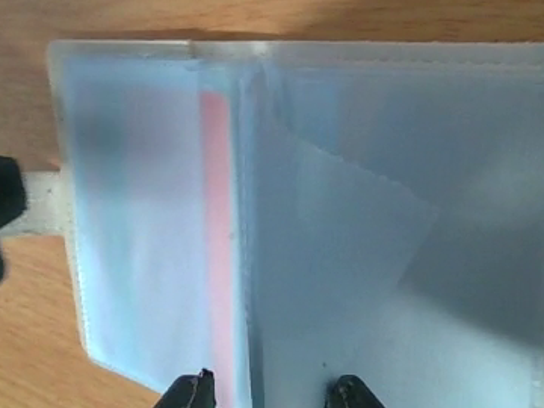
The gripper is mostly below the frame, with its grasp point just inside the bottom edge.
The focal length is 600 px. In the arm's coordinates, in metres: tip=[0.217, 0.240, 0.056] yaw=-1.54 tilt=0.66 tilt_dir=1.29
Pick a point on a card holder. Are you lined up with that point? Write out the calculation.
Card holder: at (431, 221)
Where the gripper would land if lowered vertically: (386, 310)
Error right in the image ≈ 0.009 m
Error up in the image ≈ 0.021 m
Image right, in the arm's axes = (cos(yaw), sin(yaw)) = (cos(-1.54), sin(-1.54)) = (0.031, -1.000)
Image up, in the arm's axes = (-sin(yaw), cos(yaw)) = (1.000, 0.031)
Move = error right × image right + error up × image up = 0.009 × (0.031, -1.000) + 0.021 × (1.000, 0.031) = (0.021, -0.008) m
Target = tip + move = (0.217, 0.240) + (0.021, -0.008) = (0.238, 0.232) m
Length of the move = √(0.021² + (-0.008)²) = 0.022 m
Lined up (within 0.02 m)? 0.022 ≥ 0.02, so no
